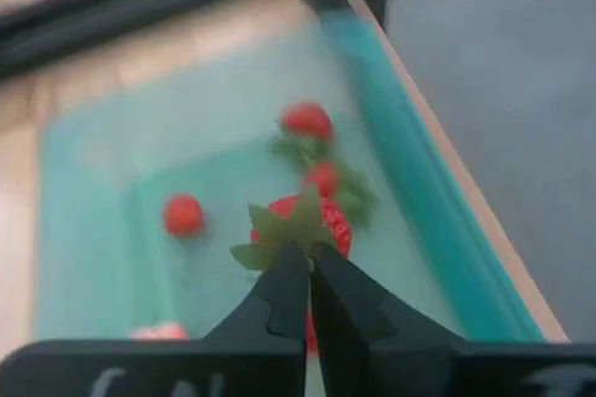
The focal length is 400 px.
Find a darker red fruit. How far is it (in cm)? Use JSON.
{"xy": [305, 120], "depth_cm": 24.3}
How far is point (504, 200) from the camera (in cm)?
88.0
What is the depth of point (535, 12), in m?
1.13
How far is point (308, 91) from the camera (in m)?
0.27
